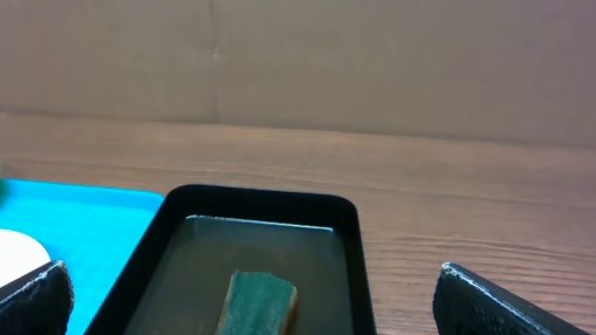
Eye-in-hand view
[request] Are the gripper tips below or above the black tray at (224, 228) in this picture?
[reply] below
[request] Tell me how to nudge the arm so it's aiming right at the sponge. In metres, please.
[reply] right: 0.006, then down: 0.150
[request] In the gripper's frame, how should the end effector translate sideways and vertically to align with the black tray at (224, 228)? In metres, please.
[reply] left: 0.029, then down: 0.174
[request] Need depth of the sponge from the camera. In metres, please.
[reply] 0.280
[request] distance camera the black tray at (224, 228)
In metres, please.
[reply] 0.396
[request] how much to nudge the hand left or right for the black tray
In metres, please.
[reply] left: 0.029
